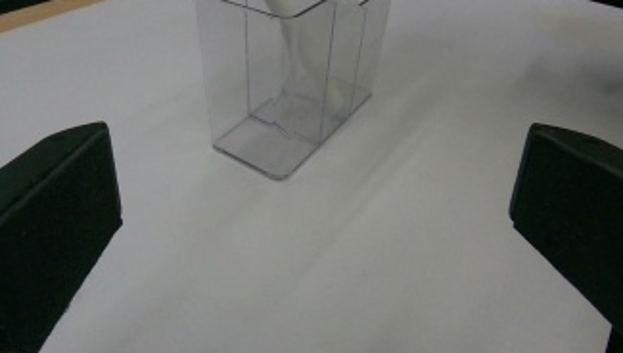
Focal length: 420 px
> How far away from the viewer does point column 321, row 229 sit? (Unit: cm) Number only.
23.0
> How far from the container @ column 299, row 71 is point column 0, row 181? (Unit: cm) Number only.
16.6
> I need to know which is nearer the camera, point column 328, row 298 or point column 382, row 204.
point column 328, row 298
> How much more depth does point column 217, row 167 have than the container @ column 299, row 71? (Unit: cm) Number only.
4.6
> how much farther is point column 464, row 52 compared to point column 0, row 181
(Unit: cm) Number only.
33.1
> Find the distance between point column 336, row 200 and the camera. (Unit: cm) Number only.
24.6
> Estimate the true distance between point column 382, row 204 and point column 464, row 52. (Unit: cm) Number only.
22.5
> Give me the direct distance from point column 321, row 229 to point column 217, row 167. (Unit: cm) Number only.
7.9
